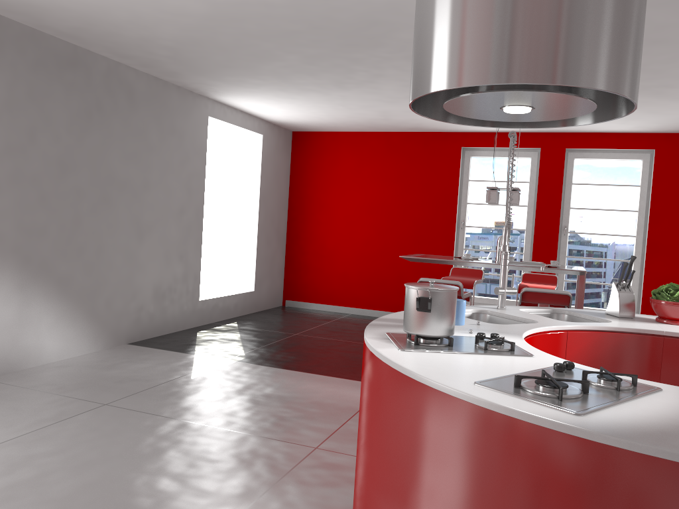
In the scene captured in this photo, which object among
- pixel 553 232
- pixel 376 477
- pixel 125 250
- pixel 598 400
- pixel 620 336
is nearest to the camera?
pixel 598 400

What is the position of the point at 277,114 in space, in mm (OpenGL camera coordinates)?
(-778, 1759, -7374)

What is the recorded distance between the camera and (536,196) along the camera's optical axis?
765 cm

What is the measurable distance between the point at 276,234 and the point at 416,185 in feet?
6.91

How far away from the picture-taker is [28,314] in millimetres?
4559

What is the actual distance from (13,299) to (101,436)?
1.71 m

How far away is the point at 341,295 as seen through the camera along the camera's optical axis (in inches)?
334

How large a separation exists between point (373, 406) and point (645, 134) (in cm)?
658

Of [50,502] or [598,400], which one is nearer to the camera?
[598,400]

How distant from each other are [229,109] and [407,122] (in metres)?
2.20

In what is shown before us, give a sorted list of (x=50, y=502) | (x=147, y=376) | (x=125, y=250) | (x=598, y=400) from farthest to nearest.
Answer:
(x=125, y=250) > (x=147, y=376) > (x=50, y=502) > (x=598, y=400)

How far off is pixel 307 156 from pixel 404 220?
1.74m

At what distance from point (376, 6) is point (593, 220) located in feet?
16.4

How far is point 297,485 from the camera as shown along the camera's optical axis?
2853 mm

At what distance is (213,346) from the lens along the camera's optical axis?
578 cm

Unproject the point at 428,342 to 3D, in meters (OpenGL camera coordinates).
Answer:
(0.31, -0.30, -2.01)

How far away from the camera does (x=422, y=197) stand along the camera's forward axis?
8.04m

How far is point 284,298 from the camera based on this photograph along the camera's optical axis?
8804 mm

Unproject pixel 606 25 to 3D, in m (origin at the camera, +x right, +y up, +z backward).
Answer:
(0.66, 0.57, -1.45)

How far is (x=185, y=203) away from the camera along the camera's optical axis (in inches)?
250

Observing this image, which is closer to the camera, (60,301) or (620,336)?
(620,336)

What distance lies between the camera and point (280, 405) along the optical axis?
407 cm

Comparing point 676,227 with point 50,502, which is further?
point 676,227
